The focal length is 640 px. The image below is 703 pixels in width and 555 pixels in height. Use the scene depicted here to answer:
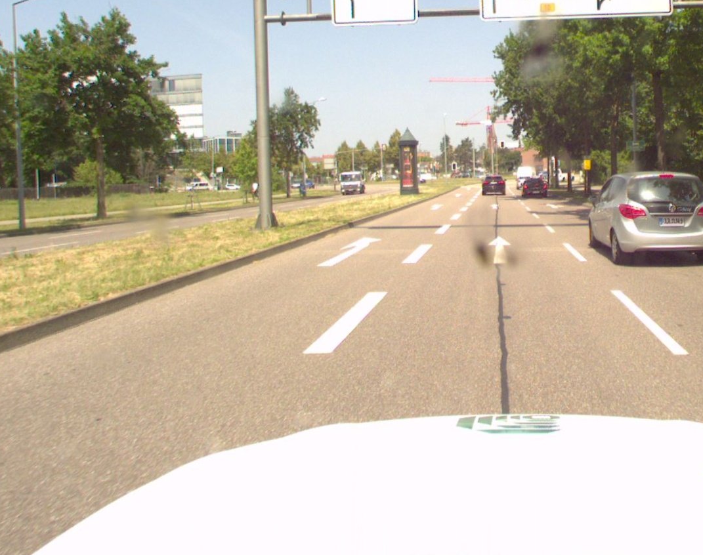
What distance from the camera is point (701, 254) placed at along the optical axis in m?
9.56

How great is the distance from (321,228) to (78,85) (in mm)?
24055

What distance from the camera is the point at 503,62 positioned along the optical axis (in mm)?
37283

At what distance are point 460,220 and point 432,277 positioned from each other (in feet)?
41.6

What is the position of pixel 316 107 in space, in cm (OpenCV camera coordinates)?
(-316, -1698, 6532)

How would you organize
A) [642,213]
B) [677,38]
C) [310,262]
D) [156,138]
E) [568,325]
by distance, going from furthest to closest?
[156,138]
[677,38]
[310,262]
[642,213]
[568,325]

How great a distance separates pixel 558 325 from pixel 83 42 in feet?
110

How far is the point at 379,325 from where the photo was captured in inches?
271

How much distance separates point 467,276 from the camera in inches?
383

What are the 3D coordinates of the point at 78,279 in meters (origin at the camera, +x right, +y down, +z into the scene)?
(-3.63, -0.05, 10.14)

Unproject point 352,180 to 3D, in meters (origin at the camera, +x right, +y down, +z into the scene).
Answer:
(0.56, -10.89, 73.61)

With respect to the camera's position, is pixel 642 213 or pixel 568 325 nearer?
pixel 568 325

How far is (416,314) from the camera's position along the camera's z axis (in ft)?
23.8

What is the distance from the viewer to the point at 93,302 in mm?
8212

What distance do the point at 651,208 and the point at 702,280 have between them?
1.37 metres

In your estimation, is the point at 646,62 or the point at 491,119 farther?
the point at 491,119

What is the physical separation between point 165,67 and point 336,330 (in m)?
32.7

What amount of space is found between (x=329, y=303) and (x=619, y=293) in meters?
3.61

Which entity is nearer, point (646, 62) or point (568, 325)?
point (568, 325)

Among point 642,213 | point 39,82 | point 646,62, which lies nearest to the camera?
point 642,213

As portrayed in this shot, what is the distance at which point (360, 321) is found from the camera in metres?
7.10

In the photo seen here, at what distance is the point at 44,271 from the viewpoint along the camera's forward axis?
11.3 metres

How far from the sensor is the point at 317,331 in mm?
6798
